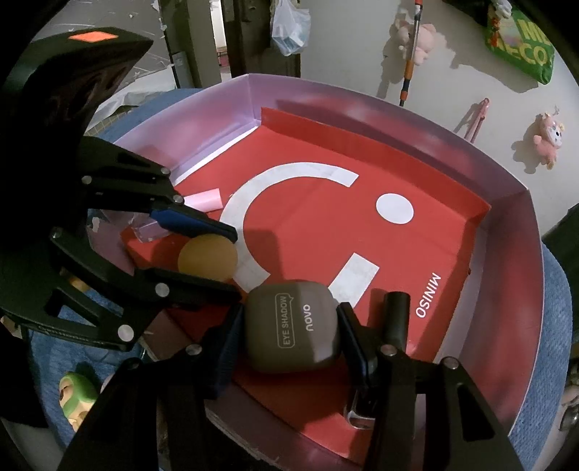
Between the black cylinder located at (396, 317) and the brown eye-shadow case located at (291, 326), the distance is 56 mm.
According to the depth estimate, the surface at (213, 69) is 1625 mm from the camera.
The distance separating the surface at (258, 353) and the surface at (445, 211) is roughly 181 mm.
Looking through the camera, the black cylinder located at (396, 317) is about 105 mm away.
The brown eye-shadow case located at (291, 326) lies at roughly 102 mm from the camera.
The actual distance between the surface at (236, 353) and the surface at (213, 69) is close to 2584 mm.
